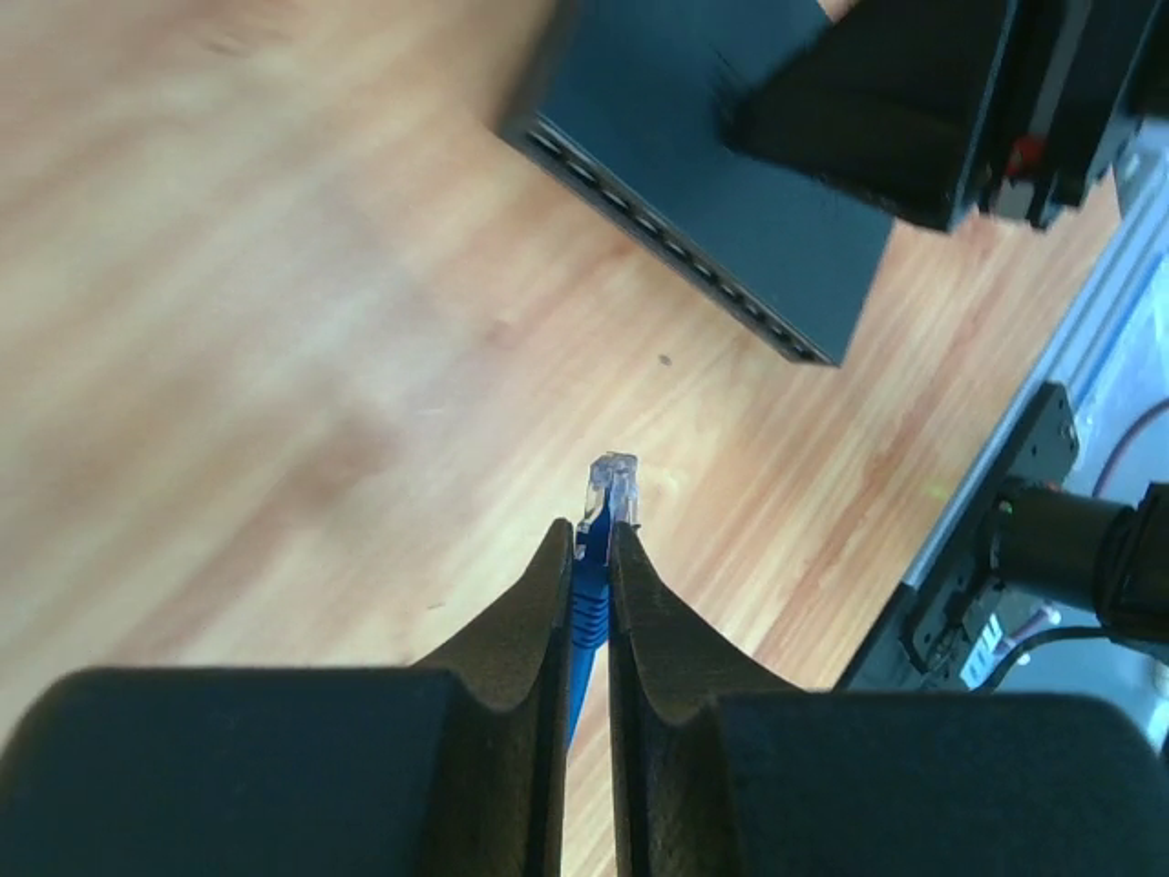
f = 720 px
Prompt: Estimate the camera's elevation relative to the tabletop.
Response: It's 19.6 centimeters up.

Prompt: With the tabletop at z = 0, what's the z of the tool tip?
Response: I'd estimate 8.0 centimeters.

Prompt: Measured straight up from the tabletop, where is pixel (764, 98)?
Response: Its height is 4.5 centimeters.

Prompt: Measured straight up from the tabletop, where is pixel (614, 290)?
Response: It's 0.0 centimeters up.

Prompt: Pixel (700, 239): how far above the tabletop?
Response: Its height is 2.5 centimeters.

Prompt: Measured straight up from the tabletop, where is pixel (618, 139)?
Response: It's 2.5 centimeters up.

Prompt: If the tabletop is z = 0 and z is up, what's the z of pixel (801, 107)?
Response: Its height is 5.6 centimeters.

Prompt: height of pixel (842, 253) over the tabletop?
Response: Its height is 2.5 centimeters.

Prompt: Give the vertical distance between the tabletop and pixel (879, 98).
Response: It's 8.0 centimeters up.

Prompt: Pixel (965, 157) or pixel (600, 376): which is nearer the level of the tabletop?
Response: Pixel (600, 376) is lower.

